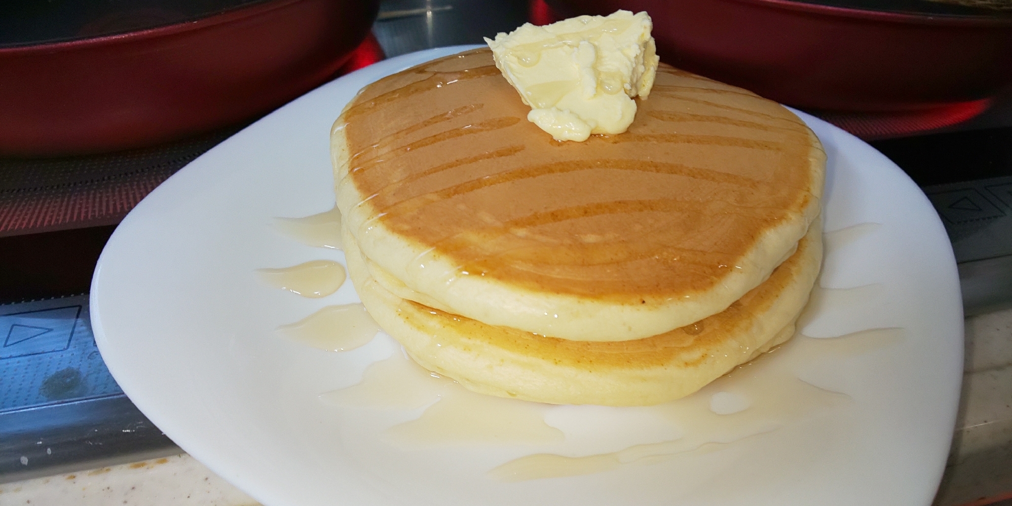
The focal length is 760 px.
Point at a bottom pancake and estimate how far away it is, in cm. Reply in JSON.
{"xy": [595, 360], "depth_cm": 19.7}
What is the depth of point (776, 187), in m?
0.219
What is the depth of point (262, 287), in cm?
22.3
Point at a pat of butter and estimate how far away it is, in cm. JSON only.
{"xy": [580, 71], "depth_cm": 23.4}
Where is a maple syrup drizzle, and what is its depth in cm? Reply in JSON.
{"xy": [307, 278], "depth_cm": 23.2}
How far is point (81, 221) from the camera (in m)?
0.256
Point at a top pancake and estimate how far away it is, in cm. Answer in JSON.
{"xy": [571, 199], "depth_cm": 20.6}
